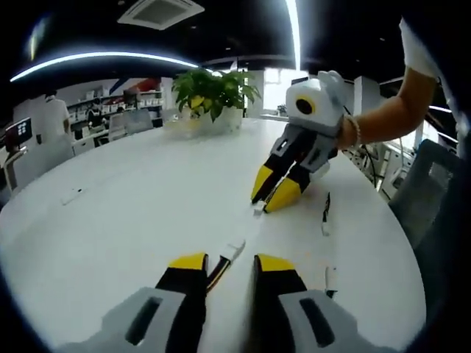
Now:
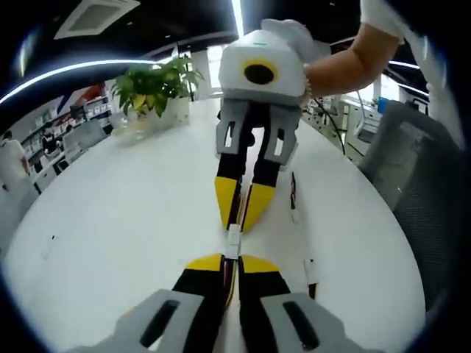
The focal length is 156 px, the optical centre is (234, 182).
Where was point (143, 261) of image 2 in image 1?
[170, 231]
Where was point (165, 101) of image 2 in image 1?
[220, 108]
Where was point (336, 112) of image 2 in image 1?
[377, 156]
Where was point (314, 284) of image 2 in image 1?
[333, 291]
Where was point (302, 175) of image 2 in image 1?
[337, 198]
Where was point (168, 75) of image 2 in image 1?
[227, 84]
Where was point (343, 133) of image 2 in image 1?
[380, 179]
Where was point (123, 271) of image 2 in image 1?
[144, 235]
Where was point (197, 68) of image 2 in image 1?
[254, 84]
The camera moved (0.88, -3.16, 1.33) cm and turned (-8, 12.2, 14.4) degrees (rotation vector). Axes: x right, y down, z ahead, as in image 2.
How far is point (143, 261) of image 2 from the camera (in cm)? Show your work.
Match in image 1: (170, 231)
Lens distortion: too large to triangulate
Estimated depth ≈ 12.8 cm
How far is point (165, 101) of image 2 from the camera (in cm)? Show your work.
Match in image 1: (220, 108)
Lens distortion: too large to triangulate
Estimated depth ≈ 47.7 cm
